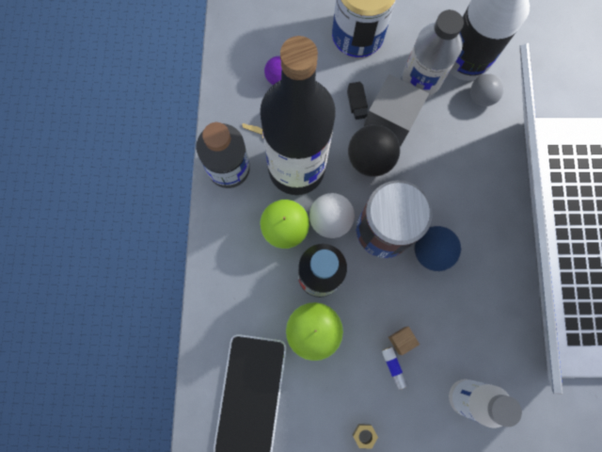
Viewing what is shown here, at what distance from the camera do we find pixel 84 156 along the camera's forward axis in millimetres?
1428

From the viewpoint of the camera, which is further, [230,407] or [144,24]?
[144,24]

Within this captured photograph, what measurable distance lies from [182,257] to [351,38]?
0.824 meters

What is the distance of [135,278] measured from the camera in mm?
1367

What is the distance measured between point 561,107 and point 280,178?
16.03 inches

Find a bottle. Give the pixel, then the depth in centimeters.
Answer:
[435,53], 64.2 centimeters

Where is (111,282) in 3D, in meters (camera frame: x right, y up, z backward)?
(-0.473, -0.140, -1.364)

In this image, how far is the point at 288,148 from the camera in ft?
1.799

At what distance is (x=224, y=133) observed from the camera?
2.010 ft

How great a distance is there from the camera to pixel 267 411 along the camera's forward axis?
2.169ft

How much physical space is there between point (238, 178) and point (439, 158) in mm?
271

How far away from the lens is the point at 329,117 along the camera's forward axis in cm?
53.6

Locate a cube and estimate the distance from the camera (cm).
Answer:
[396,106], 69.0 cm

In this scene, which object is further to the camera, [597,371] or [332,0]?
[332,0]

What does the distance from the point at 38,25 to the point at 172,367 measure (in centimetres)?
99.7

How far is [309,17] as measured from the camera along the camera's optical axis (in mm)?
777

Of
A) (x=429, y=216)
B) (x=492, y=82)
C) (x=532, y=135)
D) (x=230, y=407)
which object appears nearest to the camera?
(x=532, y=135)

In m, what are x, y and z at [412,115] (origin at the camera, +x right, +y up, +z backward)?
(0.140, 0.139, -0.688)

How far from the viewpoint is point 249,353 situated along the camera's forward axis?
67.4cm
